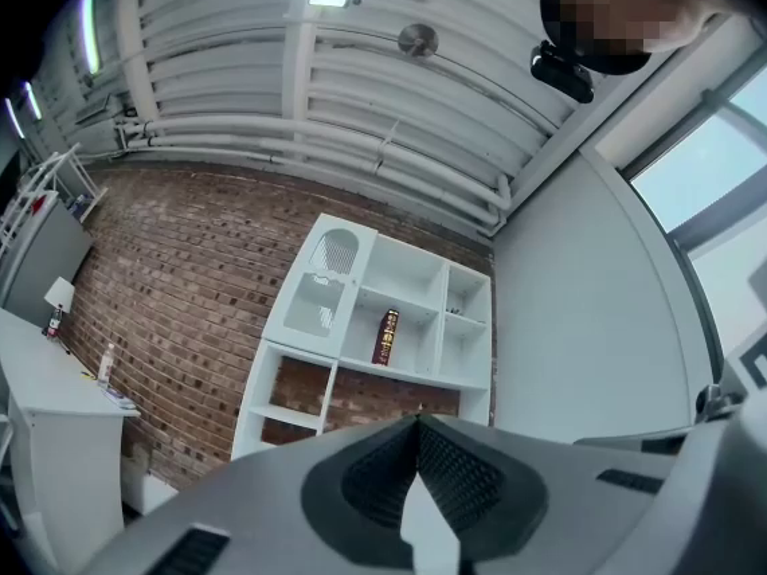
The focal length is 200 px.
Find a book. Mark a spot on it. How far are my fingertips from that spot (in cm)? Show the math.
Where the fingertips would meet: pixel (427, 406), depth ≈ 11.0 cm
Book: pixel (387, 337), depth ≈ 88.5 cm
Ahead = object depth - fingertip depth = 88.5 - 11.0 = 77.5 cm
Right of the fingertips ≈ -12.3 cm
Down from the fingertips ≈ 5.6 cm
Total distance = sqrt(ahead^2 + right^2 + down^2) = sqrt(77.5^2 + (-12.3)^2 + 5.6^2) = 78.7 cm
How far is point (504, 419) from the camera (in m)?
1.14
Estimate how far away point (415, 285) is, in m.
1.22
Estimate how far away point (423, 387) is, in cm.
110.3
